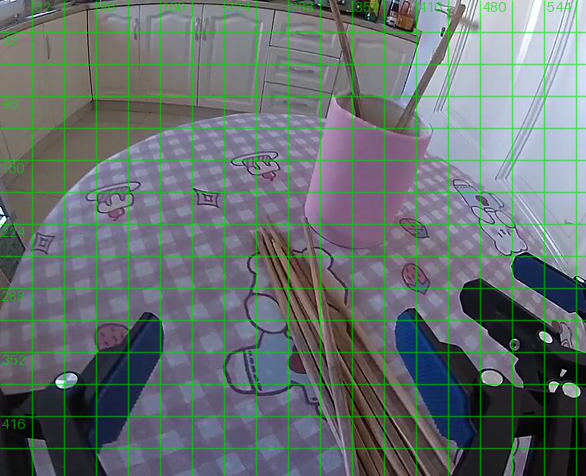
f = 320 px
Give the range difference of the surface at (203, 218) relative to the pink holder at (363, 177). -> 0.044 metres more distance.
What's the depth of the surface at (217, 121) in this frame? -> Maybe 0.385 metres.
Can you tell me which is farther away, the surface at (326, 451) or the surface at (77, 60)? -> I'd go with the surface at (77, 60).
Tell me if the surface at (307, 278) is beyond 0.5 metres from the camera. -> no
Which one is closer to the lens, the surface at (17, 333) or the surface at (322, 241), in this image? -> The nearer one is the surface at (17, 333).
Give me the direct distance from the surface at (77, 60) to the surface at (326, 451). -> ~2.207 metres
